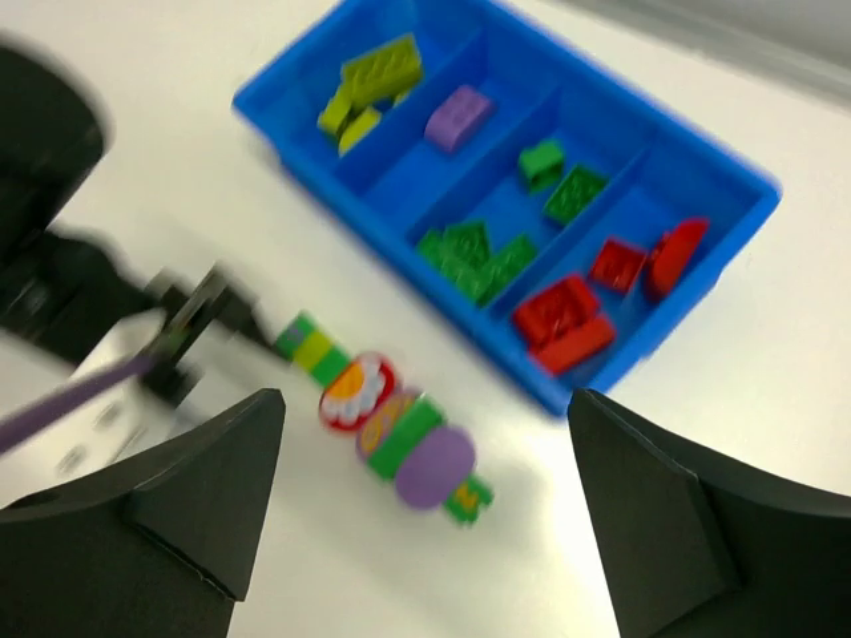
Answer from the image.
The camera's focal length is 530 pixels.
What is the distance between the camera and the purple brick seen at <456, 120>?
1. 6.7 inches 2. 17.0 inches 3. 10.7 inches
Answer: 2.
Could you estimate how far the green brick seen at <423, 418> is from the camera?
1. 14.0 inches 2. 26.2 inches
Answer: 1.
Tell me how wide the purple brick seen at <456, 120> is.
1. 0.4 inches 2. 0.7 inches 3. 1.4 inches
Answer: 3.
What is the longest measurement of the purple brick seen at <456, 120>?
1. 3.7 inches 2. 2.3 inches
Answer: 2.
